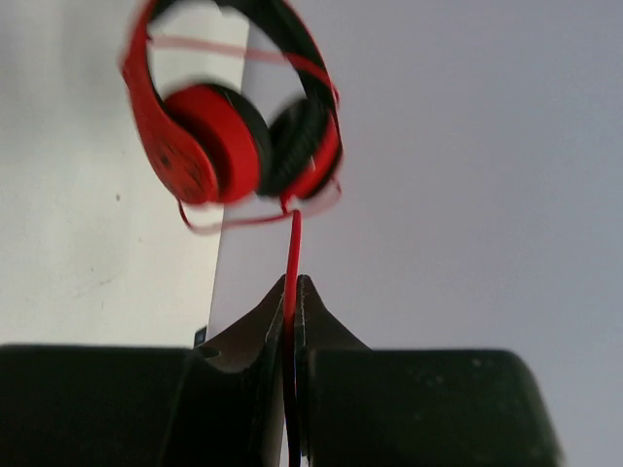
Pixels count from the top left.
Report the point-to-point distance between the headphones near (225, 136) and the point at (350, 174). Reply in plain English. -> 357 millimetres
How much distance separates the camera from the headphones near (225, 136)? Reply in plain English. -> Approximately 232 millimetres.
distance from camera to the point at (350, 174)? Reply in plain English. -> 570 millimetres from the camera.
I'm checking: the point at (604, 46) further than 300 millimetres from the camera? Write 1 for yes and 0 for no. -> 1
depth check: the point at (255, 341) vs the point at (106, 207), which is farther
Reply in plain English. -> The point at (106, 207), by depth.
